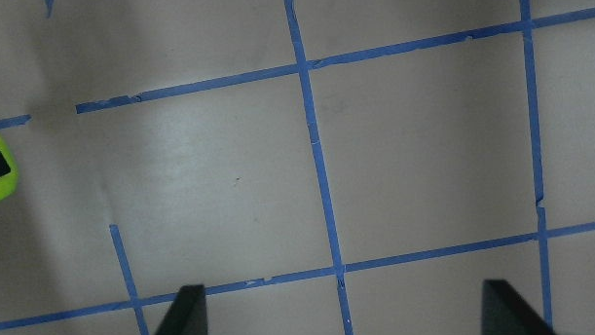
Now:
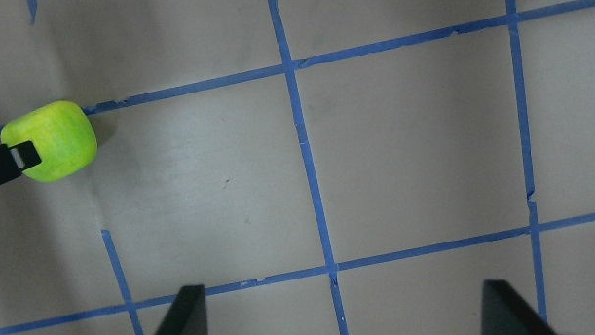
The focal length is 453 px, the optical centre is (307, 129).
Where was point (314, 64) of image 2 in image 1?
[328, 65]
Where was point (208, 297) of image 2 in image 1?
[214, 295]
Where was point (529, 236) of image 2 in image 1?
[537, 242]
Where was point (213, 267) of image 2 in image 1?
[220, 265]
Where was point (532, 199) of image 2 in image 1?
[541, 205]
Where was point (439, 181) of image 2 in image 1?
[449, 185]
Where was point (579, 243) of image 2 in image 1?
[587, 251]
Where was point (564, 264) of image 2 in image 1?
[571, 271]
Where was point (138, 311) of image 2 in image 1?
[143, 308]
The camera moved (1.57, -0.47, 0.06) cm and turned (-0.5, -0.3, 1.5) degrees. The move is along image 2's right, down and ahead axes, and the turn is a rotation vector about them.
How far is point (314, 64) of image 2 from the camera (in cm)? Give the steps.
In image 1: (328, 65)
Lens distortion: small
Corrected for the turn = (328, 65) rotated by (0.5, 0.3, -1.5) degrees = (329, 60)
Shift in x = 329 − 314 = 15 px
Pixels from centre = 329 − 307 = 22 px
Depth = (focal length × move right − pixels from centre × move ahead) ÷ shift = (453 × 1.57 − 22 × 0.06) ÷ 15 = (711.21 − 1.32) ÷ 15 = 709.89 ÷ 15 = 47.3 cm
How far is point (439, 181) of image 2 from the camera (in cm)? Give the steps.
In image 1: (449, 185)
Lens distortion: small
Corrected for the turn = (449, 185) rotated by (0.5, 0.3, -1.5) degrees = (453, 177)
Shift in x = 453 − 439 = 14 px
Pixels from centre = 453 − 307 = 146 px
Depth = (focal length × move right − pixels from centre × move ahead) ÷ shift = (453 × 1.57 − 146 × 0.06) ÷ 14 = (711.21 − 8.76) ÷ 14 = 702.45 ÷ 14 = 50.2 cm
